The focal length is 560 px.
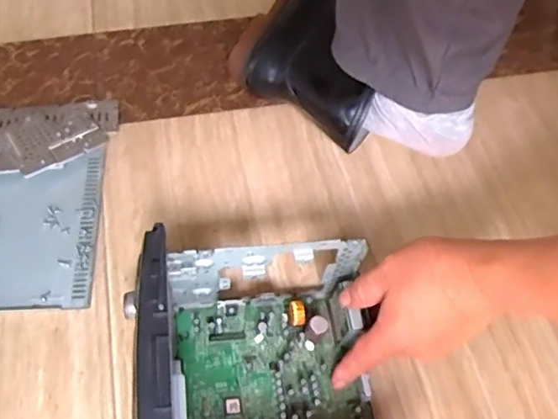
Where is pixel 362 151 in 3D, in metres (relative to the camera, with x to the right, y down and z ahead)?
(0.090, -0.062, 0.609)

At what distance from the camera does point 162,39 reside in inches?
27.20

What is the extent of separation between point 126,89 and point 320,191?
25.5 cm

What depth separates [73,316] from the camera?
49.1 cm

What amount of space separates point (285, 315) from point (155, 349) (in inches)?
6.06

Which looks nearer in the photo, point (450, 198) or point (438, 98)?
point (438, 98)

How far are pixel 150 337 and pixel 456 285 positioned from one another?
0.20 m

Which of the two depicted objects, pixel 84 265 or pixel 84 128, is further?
pixel 84 128

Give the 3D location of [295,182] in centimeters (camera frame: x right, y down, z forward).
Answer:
(1.7, -2.8, 58.8)

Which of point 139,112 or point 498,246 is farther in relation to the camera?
point 139,112

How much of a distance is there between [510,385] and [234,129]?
363 millimetres

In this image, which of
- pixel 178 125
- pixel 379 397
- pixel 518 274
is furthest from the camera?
pixel 178 125

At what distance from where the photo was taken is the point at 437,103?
52.9cm

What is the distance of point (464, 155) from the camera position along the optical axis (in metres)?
0.61

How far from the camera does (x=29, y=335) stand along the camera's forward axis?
1.575 ft

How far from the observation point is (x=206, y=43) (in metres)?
0.69

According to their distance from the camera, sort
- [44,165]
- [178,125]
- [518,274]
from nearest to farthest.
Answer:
1. [518,274]
2. [44,165]
3. [178,125]

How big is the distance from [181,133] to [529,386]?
0.41m

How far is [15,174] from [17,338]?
0.17 metres

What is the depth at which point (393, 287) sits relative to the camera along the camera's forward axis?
398mm

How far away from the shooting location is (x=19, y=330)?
18.94 inches

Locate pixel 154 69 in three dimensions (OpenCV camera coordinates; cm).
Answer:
(-14.8, -16.6, 65.8)

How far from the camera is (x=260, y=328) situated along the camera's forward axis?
18.40 inches
